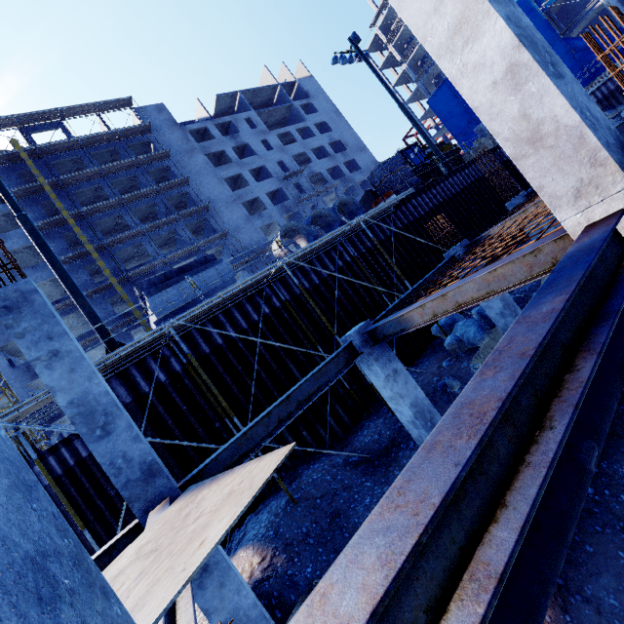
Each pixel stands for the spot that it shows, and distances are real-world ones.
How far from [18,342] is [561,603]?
8775 mm

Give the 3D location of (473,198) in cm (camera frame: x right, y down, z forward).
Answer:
(982, -691, 1898)

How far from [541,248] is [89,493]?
60.8 ft

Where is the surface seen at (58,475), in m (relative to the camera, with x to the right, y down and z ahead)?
(-11.16, 7.17, 13.70)

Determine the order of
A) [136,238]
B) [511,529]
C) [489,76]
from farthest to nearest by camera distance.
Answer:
1. [136,238]
2. [489,76]
3. [511,529]

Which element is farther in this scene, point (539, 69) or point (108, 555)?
point (108, 555)

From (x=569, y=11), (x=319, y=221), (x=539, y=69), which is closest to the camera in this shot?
(x=539, y=69)

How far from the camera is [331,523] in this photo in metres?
7.43

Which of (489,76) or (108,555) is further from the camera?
(108,555)

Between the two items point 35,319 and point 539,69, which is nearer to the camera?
point 539,69

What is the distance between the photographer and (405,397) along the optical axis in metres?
7.08

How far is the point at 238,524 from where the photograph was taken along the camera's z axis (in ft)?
29.0

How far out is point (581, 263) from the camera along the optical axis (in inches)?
92.5

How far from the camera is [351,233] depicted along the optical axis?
14070 mm

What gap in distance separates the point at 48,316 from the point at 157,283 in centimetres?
948

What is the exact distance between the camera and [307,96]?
5284 cm

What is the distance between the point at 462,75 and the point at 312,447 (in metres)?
10.1

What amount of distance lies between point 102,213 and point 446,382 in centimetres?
3781

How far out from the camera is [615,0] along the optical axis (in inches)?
1369

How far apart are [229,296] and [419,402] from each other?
657 centimetres

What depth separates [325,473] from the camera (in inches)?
346

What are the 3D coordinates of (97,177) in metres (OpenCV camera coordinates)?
(-23.71, -14.78, 34.41)

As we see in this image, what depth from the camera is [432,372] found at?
1103cm
